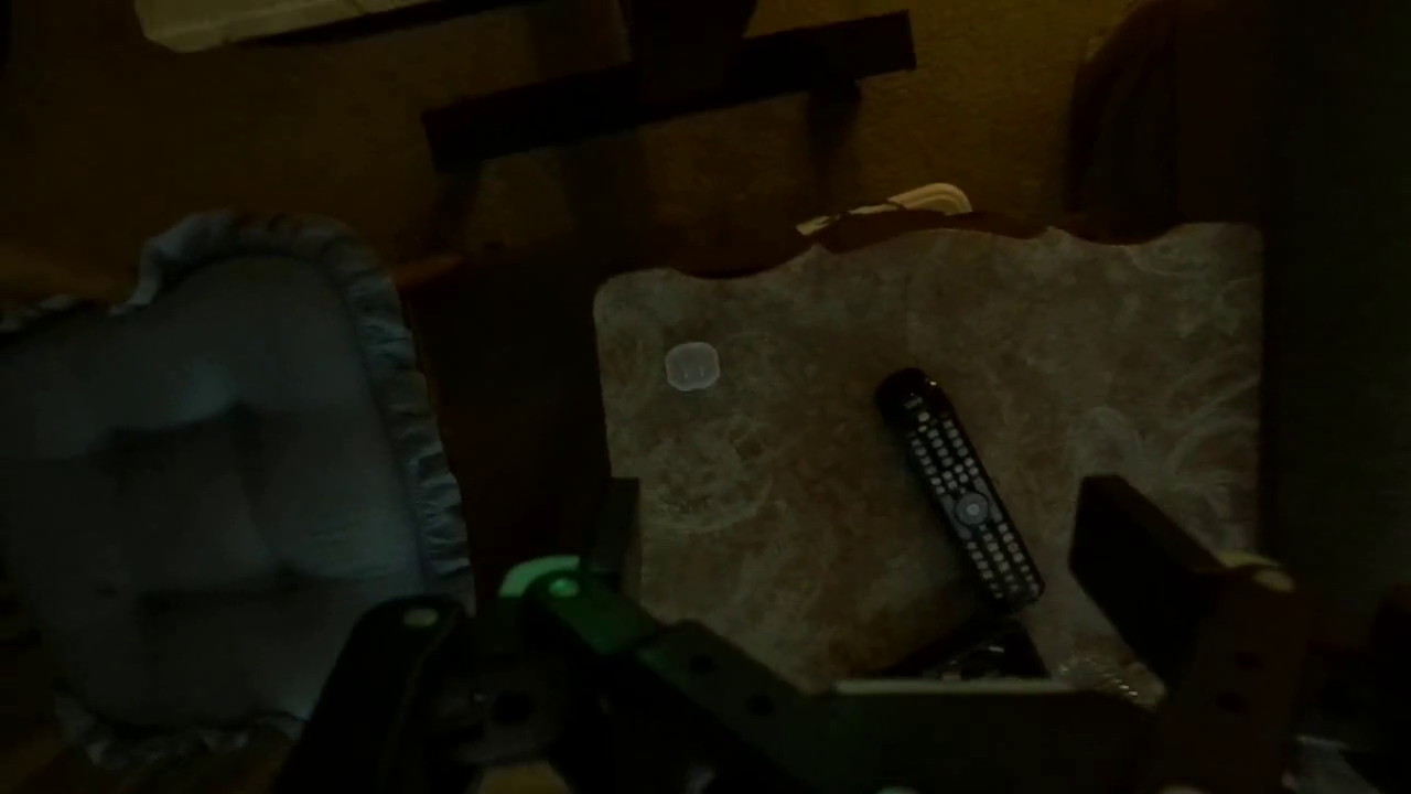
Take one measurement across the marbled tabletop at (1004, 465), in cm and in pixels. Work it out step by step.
True size: about 52.5 cm
Edge pixels: (614, 474), (1258, 460)
Size in pixels = sqrt((1258 - 614)^2 + (474 - 460)^2) = 644 px
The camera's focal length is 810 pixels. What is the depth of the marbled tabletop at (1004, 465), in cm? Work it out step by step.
Distance from the camera = focal length * true size / size in pixels = 810 * 52.5 / 644 = 66.0 cm
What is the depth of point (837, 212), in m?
1.188
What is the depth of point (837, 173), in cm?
118.1
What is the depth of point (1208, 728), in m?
0.079
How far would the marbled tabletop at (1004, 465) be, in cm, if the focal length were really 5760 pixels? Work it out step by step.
Distance from the camera = focal length * true size / size in pixels = 5760 * 52.5 / 644 = 469.6 cm
